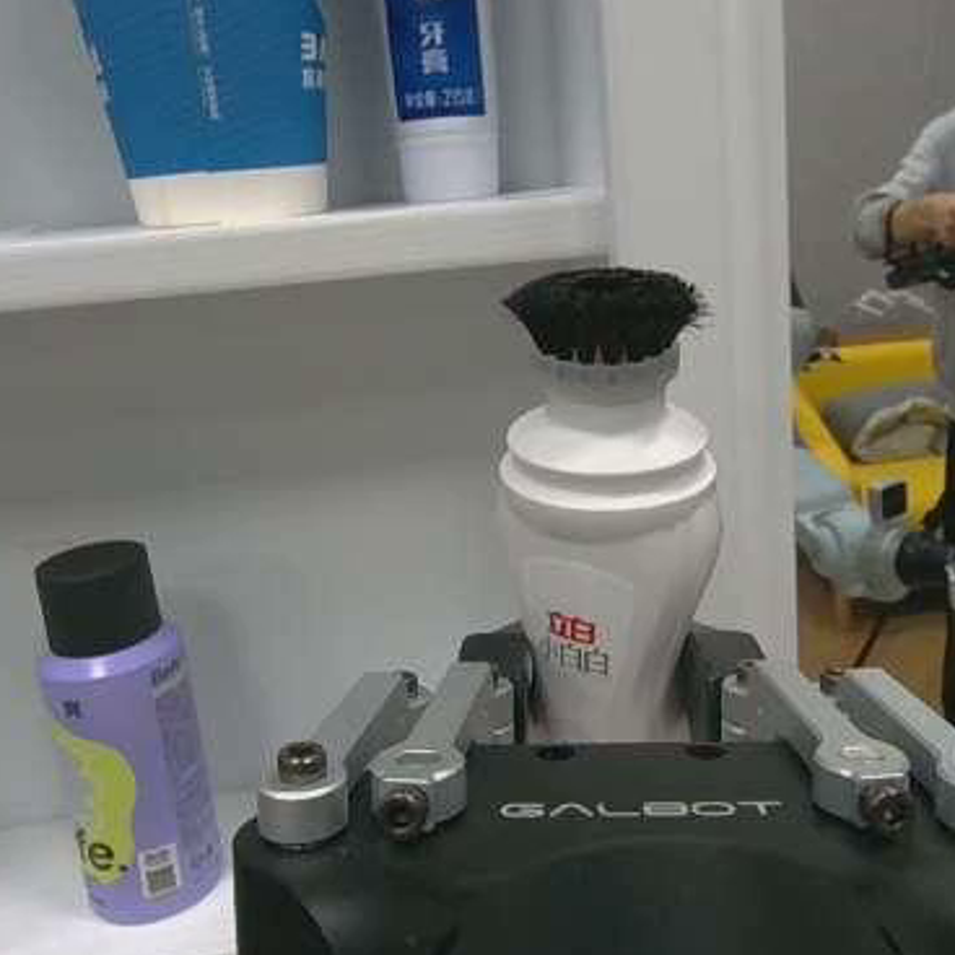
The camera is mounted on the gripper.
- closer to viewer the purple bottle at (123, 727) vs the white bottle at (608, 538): white bottle
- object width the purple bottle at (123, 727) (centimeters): 4.2
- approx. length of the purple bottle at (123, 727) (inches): 4.9
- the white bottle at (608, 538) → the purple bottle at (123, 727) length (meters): 0.211
